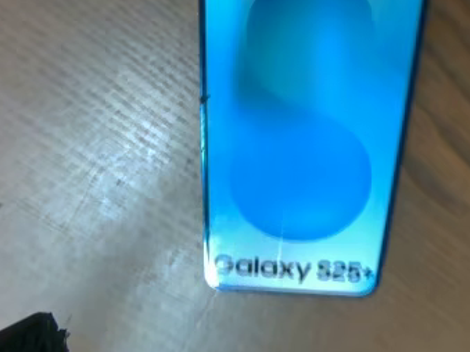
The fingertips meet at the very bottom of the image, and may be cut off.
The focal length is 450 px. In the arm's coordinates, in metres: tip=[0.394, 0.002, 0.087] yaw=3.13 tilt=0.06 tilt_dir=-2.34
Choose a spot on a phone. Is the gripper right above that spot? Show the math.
Phone: at (305, 126)
Where the gripper would land: (274, 179)
Error right in the picture ≈ 0.012 m
Error up in the picture ≈ 0.022 m
Picture right, in the arm's axes = (cos(yaw), sin(yaw)) = (cos(3.13), sin(3.13)) = (-1.000, 0.012)
Picture up, in the arm's axes = (-sin(yaw), cos(yaw)) = (-0.012, -1.000)
Move = error right × picture right + error up × picture up = 0.012 × (-1.000, 0.012) + 0.022 × (-0.012, -1.000) = (-0.012, -0.022) m
Goal = tip + move = (0.394, 0.002) + (-0.012, -0.022) = (0.382, -0.020) m
Length of the move = √((-0.012)² + (-0.022)²) = 0.025 m
Lined up (within 0.02 m)? 0.025 ≥ 0.02, so no
